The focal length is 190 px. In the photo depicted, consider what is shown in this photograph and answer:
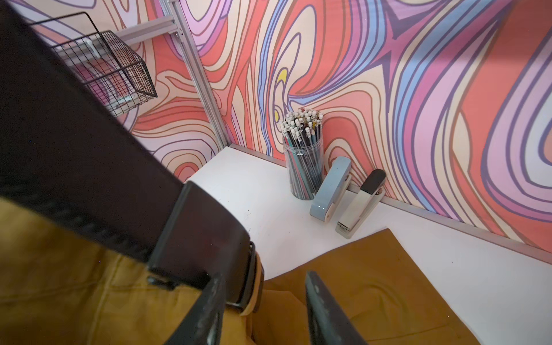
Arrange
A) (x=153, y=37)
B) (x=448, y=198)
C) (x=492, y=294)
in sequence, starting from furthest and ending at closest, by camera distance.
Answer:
(x=153, y=37)
(x=448, y=198)
(x=492, y=294)

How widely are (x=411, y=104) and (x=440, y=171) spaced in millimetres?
135

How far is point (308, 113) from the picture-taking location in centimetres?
38.3

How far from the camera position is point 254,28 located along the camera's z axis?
42.7 centimetres

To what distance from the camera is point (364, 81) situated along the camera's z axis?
357 mm

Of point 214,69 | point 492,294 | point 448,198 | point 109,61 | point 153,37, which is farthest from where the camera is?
point 214,69

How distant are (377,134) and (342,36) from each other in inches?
7.37

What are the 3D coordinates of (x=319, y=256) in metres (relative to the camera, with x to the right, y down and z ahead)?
(0.104, 0.154, 0.379)

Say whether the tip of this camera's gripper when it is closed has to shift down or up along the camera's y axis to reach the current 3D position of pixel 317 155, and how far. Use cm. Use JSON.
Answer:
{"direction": "up", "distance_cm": 8.3}

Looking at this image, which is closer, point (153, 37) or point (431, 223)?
point (431, 223)

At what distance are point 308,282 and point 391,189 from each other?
0.44 meters

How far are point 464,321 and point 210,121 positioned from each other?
0.74 m

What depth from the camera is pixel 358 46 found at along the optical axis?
1.091 feet

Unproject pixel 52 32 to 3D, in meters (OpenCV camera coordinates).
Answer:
(-0.423, -0.258, 0.380)

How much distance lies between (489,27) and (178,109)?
0.66 m

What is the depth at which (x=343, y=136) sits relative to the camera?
44.4 centimetres

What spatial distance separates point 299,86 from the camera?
0.44m

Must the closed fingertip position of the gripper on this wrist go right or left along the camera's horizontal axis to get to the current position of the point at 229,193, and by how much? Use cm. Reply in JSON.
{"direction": "left", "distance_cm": 10.6}

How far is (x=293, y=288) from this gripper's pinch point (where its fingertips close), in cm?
29.6

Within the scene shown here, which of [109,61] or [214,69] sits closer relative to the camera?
[109,61]

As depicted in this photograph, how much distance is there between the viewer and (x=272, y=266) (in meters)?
0.38

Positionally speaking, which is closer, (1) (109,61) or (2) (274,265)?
(2) (274,265)

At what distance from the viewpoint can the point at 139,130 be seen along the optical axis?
546mm

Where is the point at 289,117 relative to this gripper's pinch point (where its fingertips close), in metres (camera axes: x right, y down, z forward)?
(0.046, -0.154, 0.296)

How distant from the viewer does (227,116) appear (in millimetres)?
672

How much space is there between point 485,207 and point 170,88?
0.77 metres

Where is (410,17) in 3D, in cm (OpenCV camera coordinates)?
(20.6, -20.6, 27.5)
